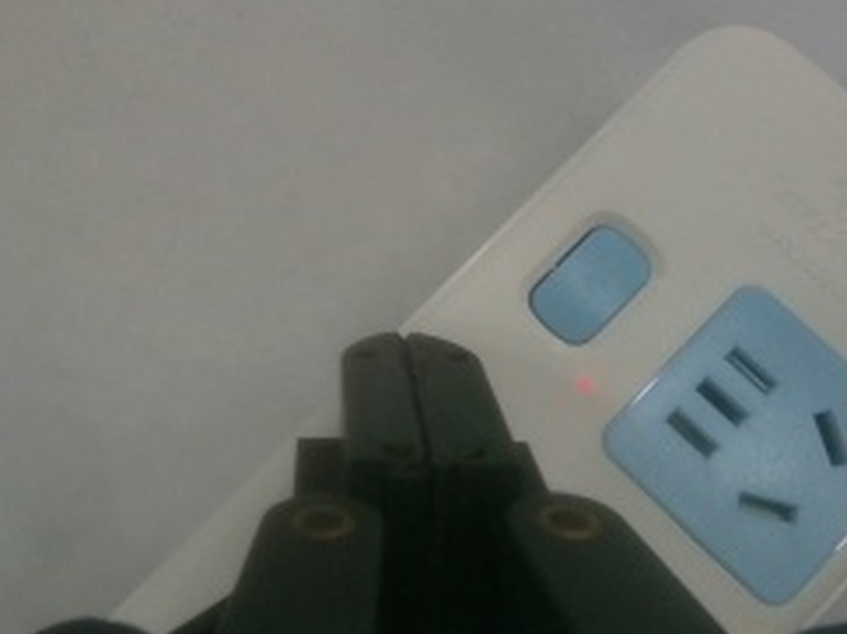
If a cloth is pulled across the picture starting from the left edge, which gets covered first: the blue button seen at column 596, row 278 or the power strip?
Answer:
the blue button
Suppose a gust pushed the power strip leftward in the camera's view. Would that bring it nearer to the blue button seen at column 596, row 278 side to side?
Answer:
yes
